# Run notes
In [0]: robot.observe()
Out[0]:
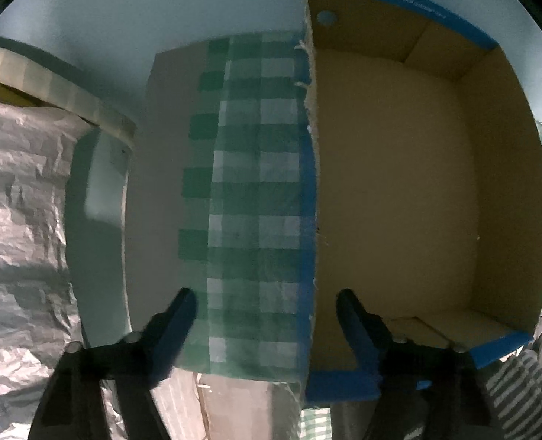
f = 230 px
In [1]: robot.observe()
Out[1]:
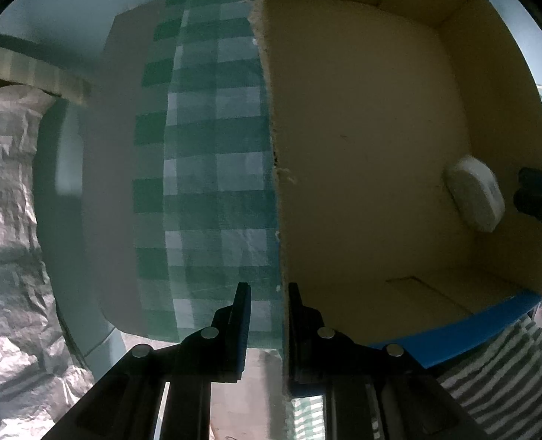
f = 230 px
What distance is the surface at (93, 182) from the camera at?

~17.5 cm

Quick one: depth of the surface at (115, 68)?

~16.4 cm

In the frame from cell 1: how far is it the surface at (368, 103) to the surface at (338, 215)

~10.7 cm

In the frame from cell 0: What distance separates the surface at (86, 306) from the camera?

~28.8 cm

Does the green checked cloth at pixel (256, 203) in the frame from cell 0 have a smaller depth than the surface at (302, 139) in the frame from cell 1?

nope

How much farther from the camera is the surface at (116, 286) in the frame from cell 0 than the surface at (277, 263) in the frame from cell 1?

20.9 cm

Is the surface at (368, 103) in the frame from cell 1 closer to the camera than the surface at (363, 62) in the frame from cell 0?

yep

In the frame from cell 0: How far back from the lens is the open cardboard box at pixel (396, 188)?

~20.3 cm

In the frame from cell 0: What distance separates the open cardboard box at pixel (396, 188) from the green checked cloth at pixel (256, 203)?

~14.1 cm

